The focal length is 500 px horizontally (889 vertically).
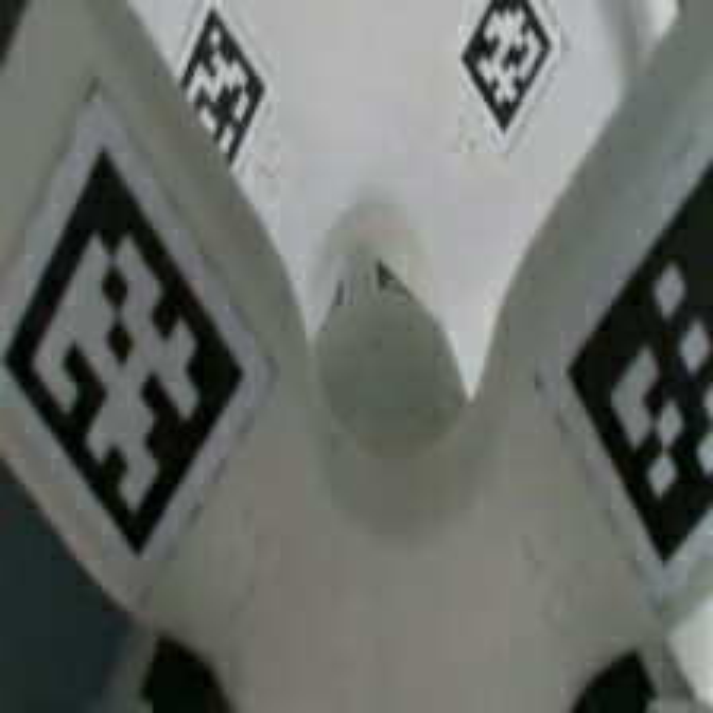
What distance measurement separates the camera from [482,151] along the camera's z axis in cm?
16.1

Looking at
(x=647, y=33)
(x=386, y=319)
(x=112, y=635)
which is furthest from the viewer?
(x=112, y=635)

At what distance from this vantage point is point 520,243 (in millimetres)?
167

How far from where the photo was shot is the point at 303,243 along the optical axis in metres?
0.167

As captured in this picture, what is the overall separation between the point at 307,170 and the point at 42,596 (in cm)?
14.1

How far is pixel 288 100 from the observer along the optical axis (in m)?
0.158

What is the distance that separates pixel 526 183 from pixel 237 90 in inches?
3.70

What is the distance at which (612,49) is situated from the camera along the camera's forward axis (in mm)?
154

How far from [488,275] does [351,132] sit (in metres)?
0.053

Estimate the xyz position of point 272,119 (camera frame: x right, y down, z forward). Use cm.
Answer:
(-2.8, -4.1, 15.9)

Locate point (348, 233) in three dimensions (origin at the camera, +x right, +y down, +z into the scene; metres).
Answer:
(-0.004, -0.020, 0.153)

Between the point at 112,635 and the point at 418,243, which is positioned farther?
the point at 112,635

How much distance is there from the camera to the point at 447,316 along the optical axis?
17.2 cm

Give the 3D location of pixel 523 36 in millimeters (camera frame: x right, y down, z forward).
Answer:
(50, -54, 155)

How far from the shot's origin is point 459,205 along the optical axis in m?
0.165

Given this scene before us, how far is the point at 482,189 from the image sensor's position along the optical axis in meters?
0.164

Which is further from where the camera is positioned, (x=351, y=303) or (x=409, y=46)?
(x=409, y=46)

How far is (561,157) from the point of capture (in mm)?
162

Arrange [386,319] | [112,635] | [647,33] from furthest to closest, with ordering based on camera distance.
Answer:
[112,635], [647,33], [386,319]

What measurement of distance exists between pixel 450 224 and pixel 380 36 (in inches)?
1.59

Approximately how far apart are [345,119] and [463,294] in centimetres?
5.1

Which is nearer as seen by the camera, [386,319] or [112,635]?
[386,319]

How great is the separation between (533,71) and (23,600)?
21.6 centimetres
